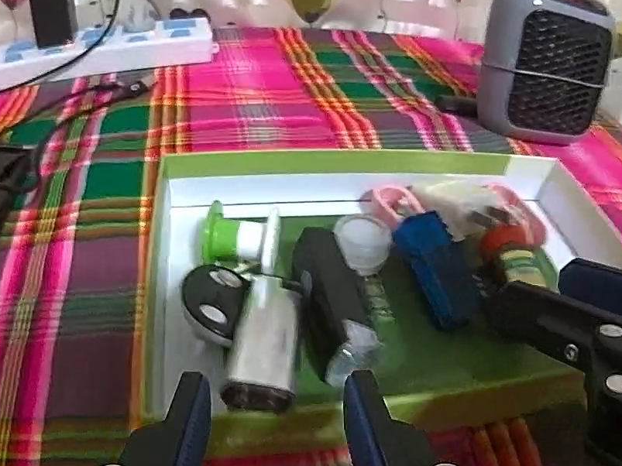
Prompt: Which way should someone move the white power strip so it appears centred left-to-right in the photo, with the camera unchanged? Return JSON.
Response: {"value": "right"}

Prompt: Considering the location of the green-rimmed white tray at (x=352, y=162), what displacement along the camera's left/right, up/down and forward/back would the black box at (x=336, y=286) need to reach it? Answer in inches. Use signs: + is right and up and forward. Return JSON.
Response: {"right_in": 1, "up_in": 2, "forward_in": 3}

Prompt: To get the silver metal block at (x=266, y=348) over to the white power strip, would it have to go right or left in the image? Return JSON.
Response: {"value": "left"}

Prompt: If the silver metal block at (x=266, y=348) were slid to the white power strip, which way would it move in the image, down or up? Return JSON.
Response: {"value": "up"}

Prompt: camera-relative depth of the silver metal block at (x=266, y=348) versus the white power strip: closer or farther? Return JSON.
Response: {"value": "closer"}

Prompt: Looking at the gripper camera image, is the silver metal block at (x=266, y=348) narrower than 0.4 in? Return JSON.
Response: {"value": false}

